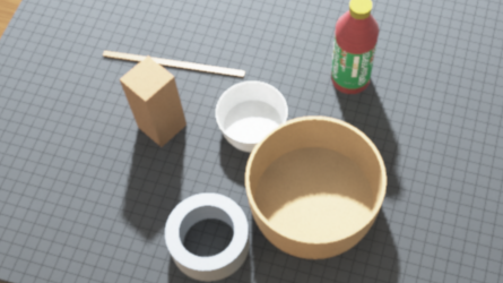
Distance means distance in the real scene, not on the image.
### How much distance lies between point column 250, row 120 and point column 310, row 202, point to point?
Approximately 6in.

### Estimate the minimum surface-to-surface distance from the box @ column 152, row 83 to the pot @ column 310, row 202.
Approximately 5in.

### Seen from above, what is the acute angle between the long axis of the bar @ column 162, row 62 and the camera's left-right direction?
Approximately 11 degrees.

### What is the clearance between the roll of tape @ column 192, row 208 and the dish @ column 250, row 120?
Approximately 3in.

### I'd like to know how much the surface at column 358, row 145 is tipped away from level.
Approximately 88 degrees.

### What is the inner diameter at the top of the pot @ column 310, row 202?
Approximately 7in.

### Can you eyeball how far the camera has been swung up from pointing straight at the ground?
Approximately 29 degrees.

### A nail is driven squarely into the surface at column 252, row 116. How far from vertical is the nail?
Approximately 0 degrees.

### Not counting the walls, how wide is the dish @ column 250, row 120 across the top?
Approximately 4in.

